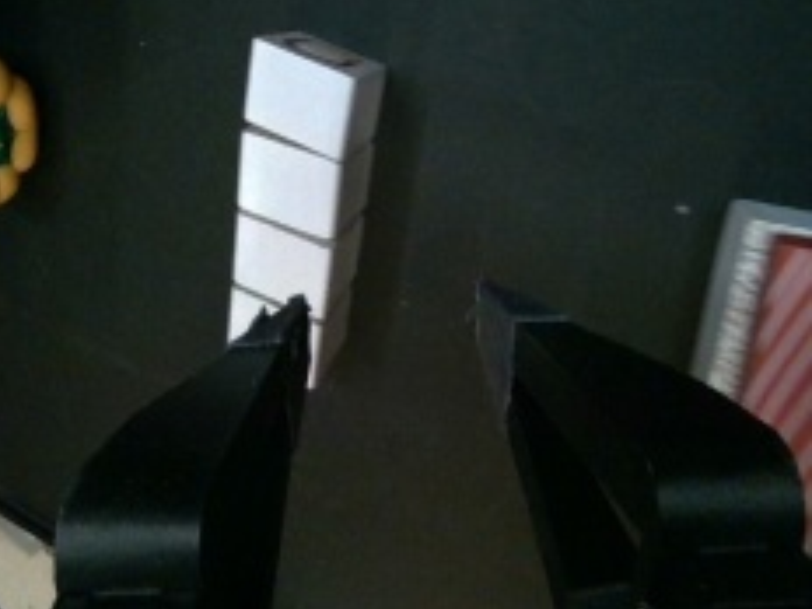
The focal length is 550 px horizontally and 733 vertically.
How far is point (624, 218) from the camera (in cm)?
18.3
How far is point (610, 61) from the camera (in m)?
0.17
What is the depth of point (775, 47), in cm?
15.9
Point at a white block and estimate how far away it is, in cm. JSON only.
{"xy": [316, 96], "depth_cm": 17.4}
